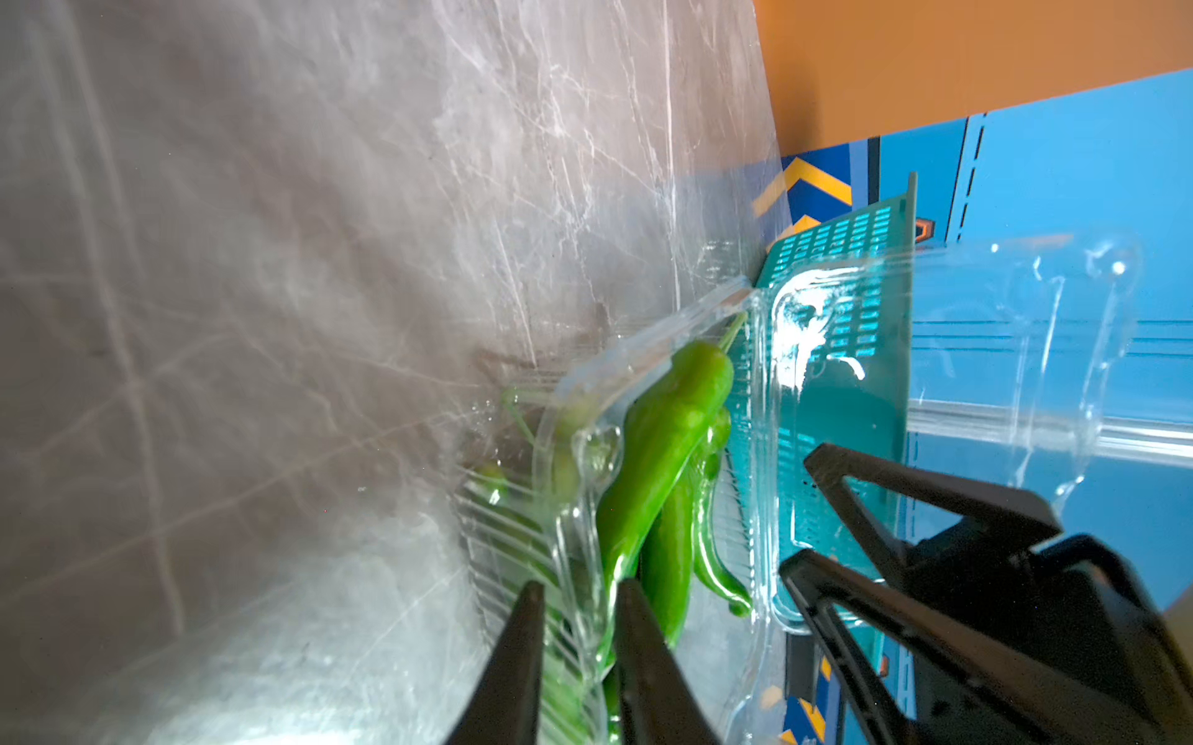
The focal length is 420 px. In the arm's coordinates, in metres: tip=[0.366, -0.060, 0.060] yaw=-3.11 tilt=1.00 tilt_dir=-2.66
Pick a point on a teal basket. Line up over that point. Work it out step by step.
Teal basket: at (863, 334)
Going straight down, the gripper lands at: (453, 542)
Gap right in the image ≈ 0.232 m
Gap up in the image ≈ 0.053 m
Image right, in the arm's axes = (cos(yaw), sin(yaw)) = (cos(-3.11), sin(-3.11)) = (-1.000, -0.032)
Image up, in the arm's axes = (-sin(yaw), cos(yaw)) = (0.032, -1.000)
Move = gap right * image right + gap up * image up = 0.232 * (-1.000, -0.032) + 0.053 * (0.032, -1.000) = (-0.230, -0.060) m
Goal = tip + move = (0.366, -0.060) + (-0.230, -0.060) = (0.136, -0.120) m
Distance to move = sqrt((-0.230)^2 + (-0.060)^2) = 0.238 m
Lined up before the move (within 0.02 m)? 0.238 >= 0.02, so no
